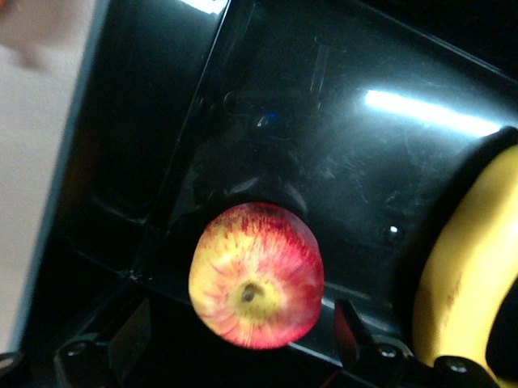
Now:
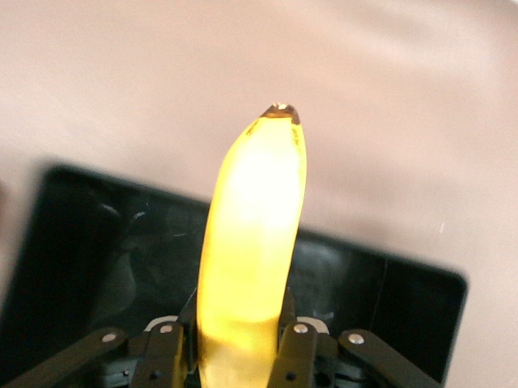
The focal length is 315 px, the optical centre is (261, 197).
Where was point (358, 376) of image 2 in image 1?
on the gripper
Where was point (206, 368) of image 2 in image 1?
moved
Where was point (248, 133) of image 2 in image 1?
moved
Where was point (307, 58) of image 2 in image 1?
out of view
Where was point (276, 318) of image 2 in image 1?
moved
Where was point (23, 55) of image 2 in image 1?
out of view
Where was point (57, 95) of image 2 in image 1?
out of view
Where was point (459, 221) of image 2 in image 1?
out of view
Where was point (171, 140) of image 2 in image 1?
out of view
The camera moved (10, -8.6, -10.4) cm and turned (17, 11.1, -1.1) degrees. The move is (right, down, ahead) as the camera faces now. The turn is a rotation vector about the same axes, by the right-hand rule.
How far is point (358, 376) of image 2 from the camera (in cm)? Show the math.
Same point in image 1: it moves with the camera, so can't triangulate
Depth by eye ≈ 10.3 cm
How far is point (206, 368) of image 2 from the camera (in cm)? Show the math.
Same point in image 1: it moved, so can't triangulate
Depth by eye ≈ 12.5 cm
